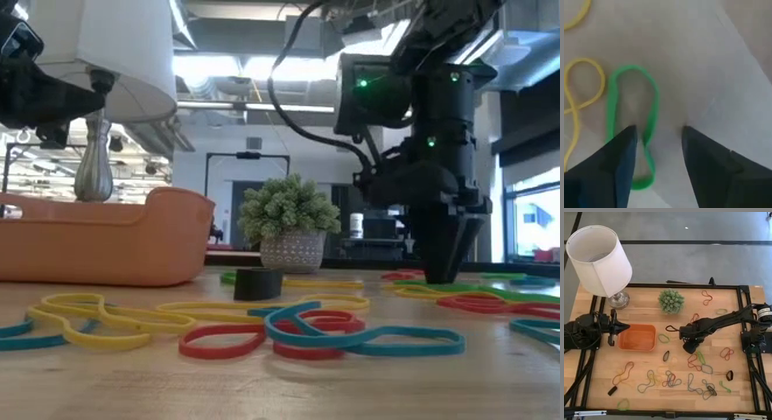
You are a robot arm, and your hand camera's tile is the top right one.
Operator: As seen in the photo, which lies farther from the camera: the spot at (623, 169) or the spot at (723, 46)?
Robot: The spot at (723, 46) is the more distant one.
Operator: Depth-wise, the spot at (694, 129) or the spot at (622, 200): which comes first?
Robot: That would be the spot at (622, 200).
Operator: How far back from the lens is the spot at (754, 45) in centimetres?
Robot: 9.5 cm or so.
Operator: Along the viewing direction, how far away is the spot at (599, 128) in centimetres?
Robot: Maybe 9.4 cm.
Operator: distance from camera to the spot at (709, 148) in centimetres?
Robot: Roughly 7.9 cm.
